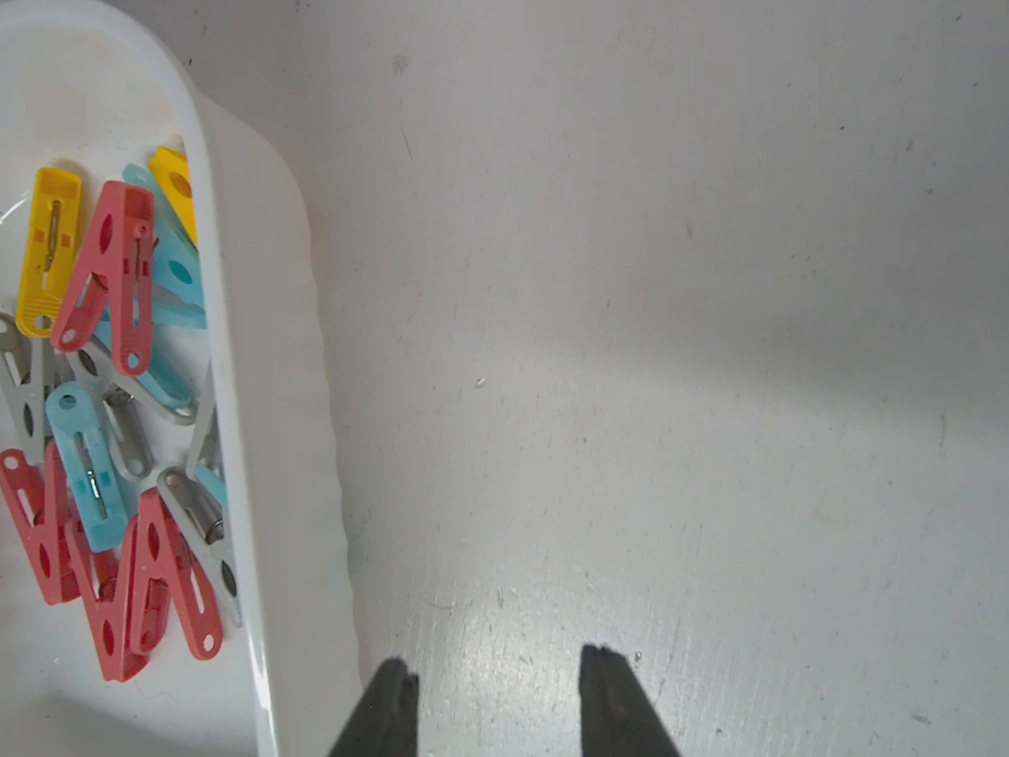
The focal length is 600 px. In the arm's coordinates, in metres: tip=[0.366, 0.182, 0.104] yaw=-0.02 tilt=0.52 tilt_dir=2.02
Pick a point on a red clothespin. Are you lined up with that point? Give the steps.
Red clothespin: pixel (109, 278)
Going straight down, the gripper lands at: (521, 505)
Offset right in the picture ≈ -0.128 m
Offset up in the picture ≈ 0.062 m
Picture right, in the arm's axes = (cos(yaw), sin(yaw)) = (cos(-0.02), sin(-0.02)) = (1.000, -0.020)
Picture up, in the arm's axes = (-sin(yaw), cos(yaw)) = (0.020, 1.000)
Move = offset right × picture right + offset up × picture up = -0.128 × (1.000, -0.020) + 0.062 × (0.020, 1.000) = (-0.127, 0.065) m
Goal = tip + move = (0.366, 0.182) + (-0.127, 0.065) = (0.239, 0.247) m
Distance to move = √((-0.127)² + 0.065²) = 0.143 m
Lined up (within 0.02 m)? 0.143 ≥ 0.02, so no
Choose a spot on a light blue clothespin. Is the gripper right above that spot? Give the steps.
Light blue clothespin: pixel (80, 434)
Going straight down, the gripper lands at: (521, 505)
Offset right in the picture ≈ -0.144 m
Offset up in the picture ≈ 0.015 m
Picture right, in the arm's axes = (cos(yaw), sin(yaw)) = (cos(-0.02), sin(-0.02)) = (1.000, -0.020)
Picture up, in the arm's axes = (-sin(yaw), cos(yaw)) = (0.020, 1.000)
Move = offset right × picture right + offset up × picture up = -0.144 × (1.000, -0.020) + 0.015 × (0.020, 1.000) = (-0.144, 0.018) m
Goal = tip + move = (0.366, 0.182) + (-0.144, 0.018) = (0.222, 0.200) m
Distance to move = √((-0.144)² + 0.018²) = 0.145 m
Lined up (within 0.02 m)? 0.145 ≥ 0.02, so no
